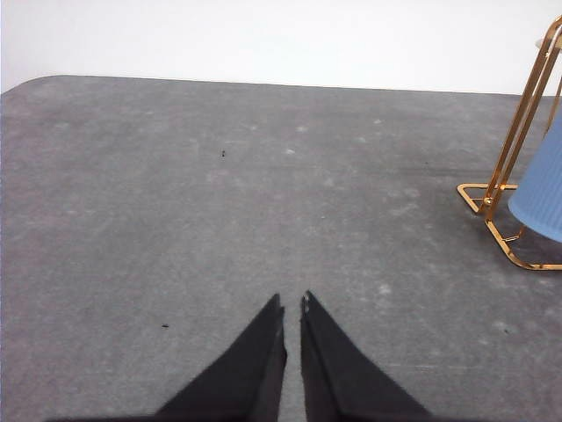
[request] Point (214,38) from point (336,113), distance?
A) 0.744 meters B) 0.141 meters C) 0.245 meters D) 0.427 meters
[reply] C
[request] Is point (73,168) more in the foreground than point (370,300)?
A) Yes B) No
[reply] B
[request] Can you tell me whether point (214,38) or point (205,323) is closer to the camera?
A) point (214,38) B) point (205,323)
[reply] B
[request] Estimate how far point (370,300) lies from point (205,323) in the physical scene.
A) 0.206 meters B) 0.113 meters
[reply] B
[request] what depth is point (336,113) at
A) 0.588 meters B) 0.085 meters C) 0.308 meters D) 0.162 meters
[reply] A
